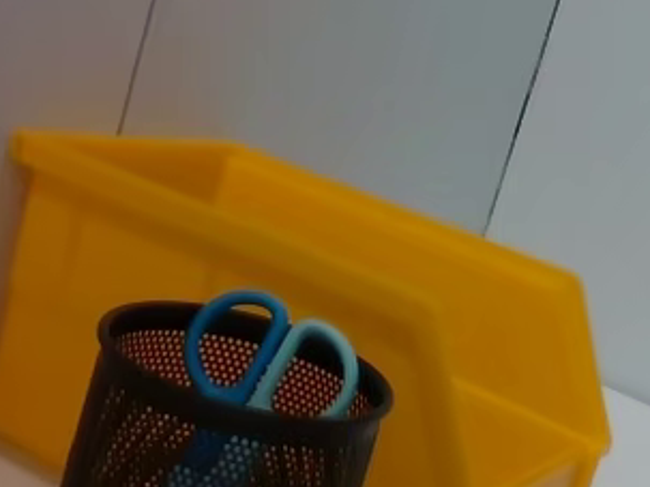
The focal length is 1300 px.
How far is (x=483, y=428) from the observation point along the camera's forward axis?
0.54 meters

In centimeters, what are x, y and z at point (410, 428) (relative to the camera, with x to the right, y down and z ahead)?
(2.8, 5.9, 42.1)

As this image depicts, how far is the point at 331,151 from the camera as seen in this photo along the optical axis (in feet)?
2.26

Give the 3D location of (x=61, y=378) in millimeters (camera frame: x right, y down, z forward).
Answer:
(-98, 50, 501)

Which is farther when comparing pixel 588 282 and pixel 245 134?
pixel 588 282

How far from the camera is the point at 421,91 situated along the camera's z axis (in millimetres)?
749

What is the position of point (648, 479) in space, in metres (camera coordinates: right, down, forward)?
(0.176, 0.129, 0.704)

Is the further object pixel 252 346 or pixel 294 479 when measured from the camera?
pixel 252 346

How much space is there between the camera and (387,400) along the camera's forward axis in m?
0.36

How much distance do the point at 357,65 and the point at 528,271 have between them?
0.19 m

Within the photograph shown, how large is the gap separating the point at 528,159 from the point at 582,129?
43 mm

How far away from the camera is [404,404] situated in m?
0.42

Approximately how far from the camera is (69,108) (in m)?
0.52

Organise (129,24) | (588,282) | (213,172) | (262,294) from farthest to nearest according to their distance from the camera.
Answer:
1. (588,282)
2. (213,172)
3. (129,24)
4. (262,294)

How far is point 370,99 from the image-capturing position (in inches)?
27.71

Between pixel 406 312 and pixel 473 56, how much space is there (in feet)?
1.31

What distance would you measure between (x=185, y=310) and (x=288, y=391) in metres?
0.04

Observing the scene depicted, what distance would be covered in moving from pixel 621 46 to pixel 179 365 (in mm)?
531

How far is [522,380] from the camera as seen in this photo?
21.14 inches

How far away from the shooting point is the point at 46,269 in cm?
49.8

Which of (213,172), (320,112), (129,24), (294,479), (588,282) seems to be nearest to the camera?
(294,479)

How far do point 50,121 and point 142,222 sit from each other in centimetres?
6.8

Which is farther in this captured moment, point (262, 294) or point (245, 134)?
point (245, 134)
